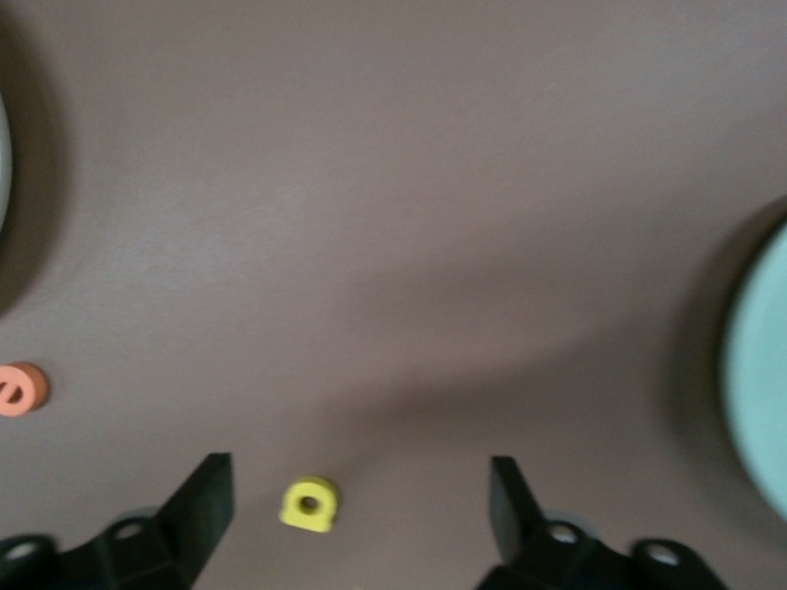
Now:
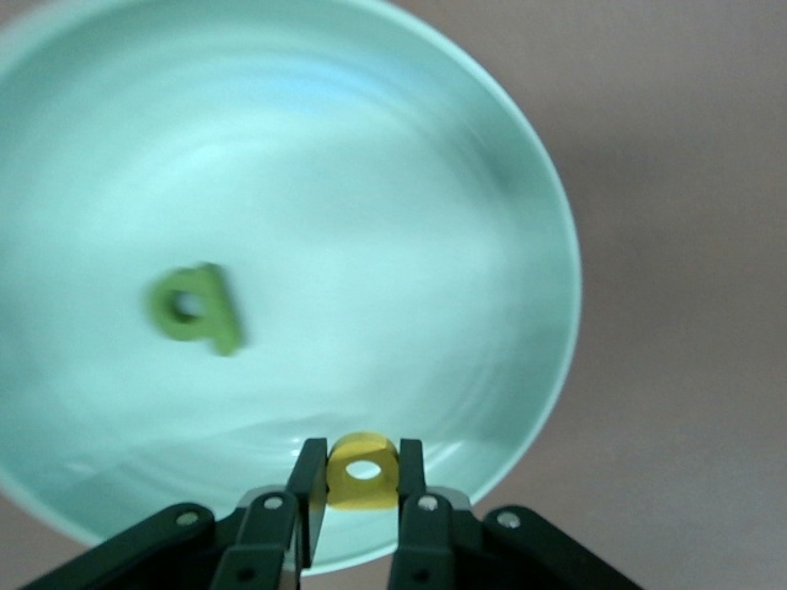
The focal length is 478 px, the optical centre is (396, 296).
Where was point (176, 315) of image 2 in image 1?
out of view
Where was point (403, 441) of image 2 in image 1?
on the gripper
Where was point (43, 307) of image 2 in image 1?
[759, 358]
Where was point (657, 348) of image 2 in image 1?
out of view
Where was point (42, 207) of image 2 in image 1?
[769, 290]
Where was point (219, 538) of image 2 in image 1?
on the gripper
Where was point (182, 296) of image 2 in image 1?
out of view
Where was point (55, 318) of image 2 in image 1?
[763, 365]
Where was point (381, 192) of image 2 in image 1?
out of view
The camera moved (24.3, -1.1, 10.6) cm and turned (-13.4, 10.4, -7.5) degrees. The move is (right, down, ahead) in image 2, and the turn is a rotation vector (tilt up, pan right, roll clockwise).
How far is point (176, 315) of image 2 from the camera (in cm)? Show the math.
In image 1: out of view, so can't triangulate
Depth by eye ≈ 16.0 cm
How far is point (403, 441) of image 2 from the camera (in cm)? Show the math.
In image 1: it moves with the camera, so can't triangulate
Depth by eye ≈ 15.5 cm
